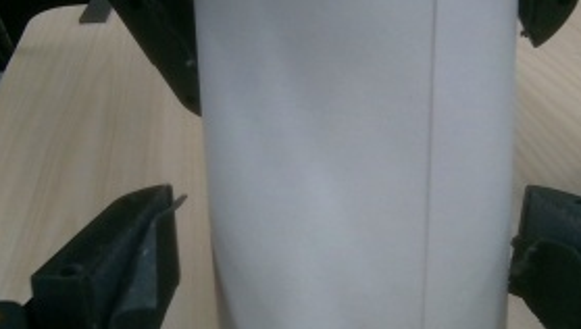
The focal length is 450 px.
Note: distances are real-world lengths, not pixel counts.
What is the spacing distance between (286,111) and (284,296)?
0.085ft

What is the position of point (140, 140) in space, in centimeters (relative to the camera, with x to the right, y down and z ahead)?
(-8.4, -1.3, 25.7)

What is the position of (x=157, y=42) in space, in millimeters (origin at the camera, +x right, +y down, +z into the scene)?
(-28, -26, 98)

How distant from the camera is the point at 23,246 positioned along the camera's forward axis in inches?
8.12

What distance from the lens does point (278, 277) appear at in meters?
0.064

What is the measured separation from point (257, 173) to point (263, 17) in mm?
21

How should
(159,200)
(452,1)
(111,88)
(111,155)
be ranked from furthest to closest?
1. (111,88)
2. (111,155)
3. (159,200)
4. (452,1)

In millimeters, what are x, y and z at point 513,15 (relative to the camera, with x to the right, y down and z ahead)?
(33, -22, 66)

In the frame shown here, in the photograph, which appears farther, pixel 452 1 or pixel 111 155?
pixel 111 155

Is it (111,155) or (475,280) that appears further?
(111,155)

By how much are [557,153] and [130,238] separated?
23.2cm

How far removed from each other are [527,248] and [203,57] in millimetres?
70

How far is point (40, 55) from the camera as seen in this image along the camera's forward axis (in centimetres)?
33.1

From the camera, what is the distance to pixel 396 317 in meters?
0.062

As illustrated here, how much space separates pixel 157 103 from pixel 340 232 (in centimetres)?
24.2

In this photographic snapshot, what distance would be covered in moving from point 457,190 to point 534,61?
0.282 m

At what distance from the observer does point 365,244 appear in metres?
0.061

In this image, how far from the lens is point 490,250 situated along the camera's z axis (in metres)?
0.066

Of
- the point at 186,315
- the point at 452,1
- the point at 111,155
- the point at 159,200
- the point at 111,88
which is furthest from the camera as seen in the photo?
the point at 111,88

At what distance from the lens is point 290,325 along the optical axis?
2.52 inches

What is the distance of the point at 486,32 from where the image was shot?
6.1 centimetres

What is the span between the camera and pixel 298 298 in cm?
6.3

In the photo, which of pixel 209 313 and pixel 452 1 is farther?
pixel 209 313
